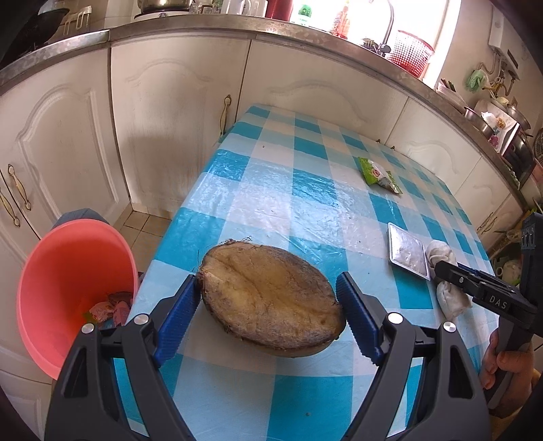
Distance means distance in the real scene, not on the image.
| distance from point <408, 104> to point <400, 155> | 14.5 centimetres |
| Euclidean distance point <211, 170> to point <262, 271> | 14.9 centimetres |
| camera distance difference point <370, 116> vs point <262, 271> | 31.9 centimetres |
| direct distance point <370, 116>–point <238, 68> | 34.3 centimetres |
